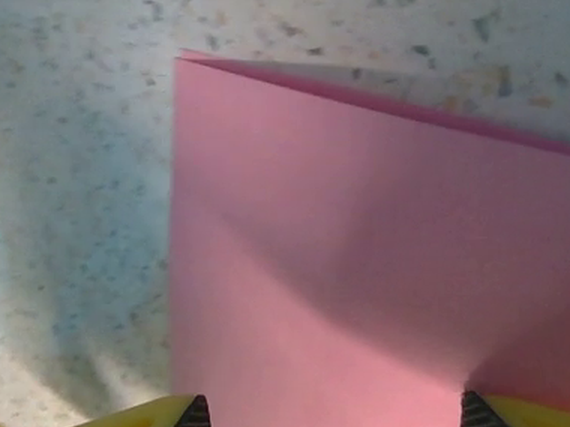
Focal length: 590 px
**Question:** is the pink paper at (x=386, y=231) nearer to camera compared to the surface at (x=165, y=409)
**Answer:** No.

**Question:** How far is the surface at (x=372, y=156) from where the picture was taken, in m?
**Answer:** ~0.102 m.

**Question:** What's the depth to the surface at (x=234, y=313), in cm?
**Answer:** ~13.7 cm.

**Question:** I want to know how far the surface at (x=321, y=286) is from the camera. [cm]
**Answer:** ~11.7 cm.

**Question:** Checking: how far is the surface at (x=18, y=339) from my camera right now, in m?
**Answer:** ~0.216 m.

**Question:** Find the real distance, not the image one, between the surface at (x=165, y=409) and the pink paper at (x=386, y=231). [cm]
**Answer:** ~4.7 cm.

